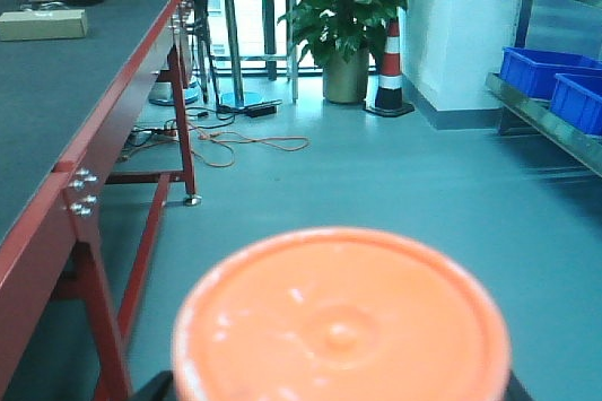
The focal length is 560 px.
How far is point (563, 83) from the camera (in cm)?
247.0
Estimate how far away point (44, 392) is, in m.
1.456
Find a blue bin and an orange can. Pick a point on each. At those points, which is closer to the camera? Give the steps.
Blue bin: pixel (528, 70), depth ≈ 269.5 cm
Orange can: pixel (342, 355), depth ≈ 8.1 cm
Depths: 8.1 < 269.5
Closer to the camera: orange can
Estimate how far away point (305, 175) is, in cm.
262.2
